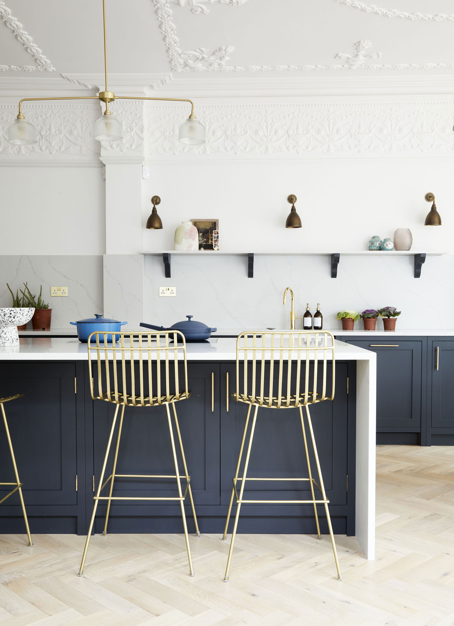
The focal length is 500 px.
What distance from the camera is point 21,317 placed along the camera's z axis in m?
2.61

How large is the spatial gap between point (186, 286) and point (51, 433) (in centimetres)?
232

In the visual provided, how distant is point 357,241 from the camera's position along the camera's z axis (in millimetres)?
4523

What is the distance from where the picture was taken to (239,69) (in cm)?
417

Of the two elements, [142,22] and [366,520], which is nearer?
[366,520]

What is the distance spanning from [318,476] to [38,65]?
382cm

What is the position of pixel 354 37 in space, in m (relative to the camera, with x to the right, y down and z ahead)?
(0.93, -2.02, 3.68)

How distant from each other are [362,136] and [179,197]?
1.71m

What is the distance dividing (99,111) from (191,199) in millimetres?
1123

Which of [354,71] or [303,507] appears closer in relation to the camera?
[303,507]

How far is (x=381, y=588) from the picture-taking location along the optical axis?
198cm

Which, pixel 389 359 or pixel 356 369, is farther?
pixel 389 359

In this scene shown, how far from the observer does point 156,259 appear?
4547 millimetres

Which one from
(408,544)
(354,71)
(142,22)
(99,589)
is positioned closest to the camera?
(99,589)

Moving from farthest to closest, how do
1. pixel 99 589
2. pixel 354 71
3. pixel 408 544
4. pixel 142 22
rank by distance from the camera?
pixel 354 71 > pixel 142 22 > pixel 408 544 > pixel 99 589

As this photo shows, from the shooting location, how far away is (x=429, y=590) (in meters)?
1.97

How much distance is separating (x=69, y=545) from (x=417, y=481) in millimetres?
2142

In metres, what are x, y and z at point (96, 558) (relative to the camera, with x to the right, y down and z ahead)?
(-0.58, 1.09, 2.23)

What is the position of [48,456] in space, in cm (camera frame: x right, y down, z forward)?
(-86, 69, 243)

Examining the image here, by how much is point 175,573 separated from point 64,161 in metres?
3.63

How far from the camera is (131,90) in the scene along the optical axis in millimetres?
4359

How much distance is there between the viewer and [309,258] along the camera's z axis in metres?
4.54

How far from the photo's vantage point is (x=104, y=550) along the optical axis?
7.52 feet
